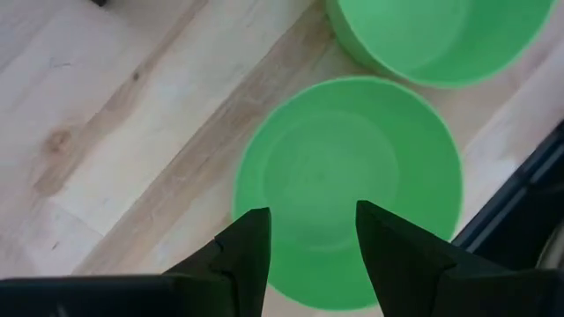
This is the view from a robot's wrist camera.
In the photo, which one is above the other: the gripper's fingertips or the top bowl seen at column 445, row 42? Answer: the top bowl seen at column 445, row 42
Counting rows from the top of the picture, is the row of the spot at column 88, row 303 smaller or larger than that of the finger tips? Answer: larger
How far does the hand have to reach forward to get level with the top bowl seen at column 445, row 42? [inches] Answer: approximately 4.5 in
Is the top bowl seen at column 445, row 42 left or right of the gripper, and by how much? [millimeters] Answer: 101 mm right
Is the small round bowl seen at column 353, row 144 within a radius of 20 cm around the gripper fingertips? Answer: yes
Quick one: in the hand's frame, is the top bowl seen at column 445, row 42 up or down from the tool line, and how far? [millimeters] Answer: 66 mm up
